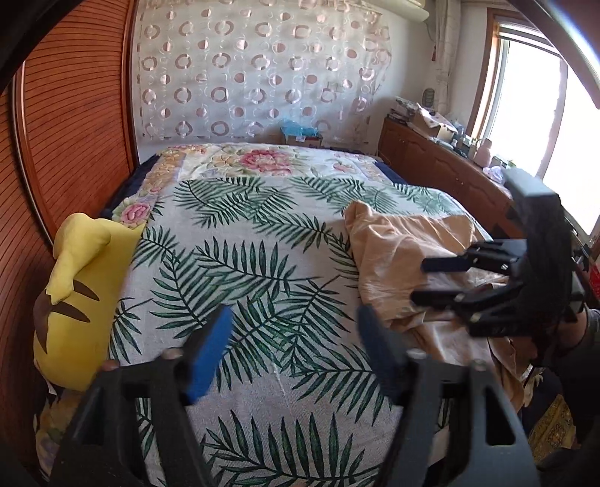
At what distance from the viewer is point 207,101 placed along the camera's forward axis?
5.057 feet

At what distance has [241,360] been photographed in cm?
17.8

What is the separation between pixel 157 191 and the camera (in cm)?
74.4

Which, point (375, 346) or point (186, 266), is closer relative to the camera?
point (375, 346)

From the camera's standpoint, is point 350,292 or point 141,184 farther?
point 141,184

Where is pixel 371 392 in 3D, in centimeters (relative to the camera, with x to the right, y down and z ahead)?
(6.8, 12.1, 16.8)

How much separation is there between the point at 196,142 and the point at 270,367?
207.8 cm

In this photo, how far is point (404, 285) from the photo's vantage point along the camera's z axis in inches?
8.95

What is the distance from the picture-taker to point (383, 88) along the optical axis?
1.68 m

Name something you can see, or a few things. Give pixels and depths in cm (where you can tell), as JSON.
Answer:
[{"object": "window", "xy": [540, 124]}, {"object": "bed", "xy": [263, 262], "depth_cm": 26.2}]

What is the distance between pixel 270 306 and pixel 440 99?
241.7 cm

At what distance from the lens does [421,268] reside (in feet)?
0.73

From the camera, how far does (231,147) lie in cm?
123.0

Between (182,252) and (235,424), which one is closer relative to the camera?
(235,424)

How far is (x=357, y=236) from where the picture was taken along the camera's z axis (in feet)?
0.92

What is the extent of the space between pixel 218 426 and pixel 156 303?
0.13 m

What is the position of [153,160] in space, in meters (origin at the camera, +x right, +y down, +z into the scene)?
(-0.727, -0.484, 0.997)

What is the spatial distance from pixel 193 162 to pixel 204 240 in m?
0.95
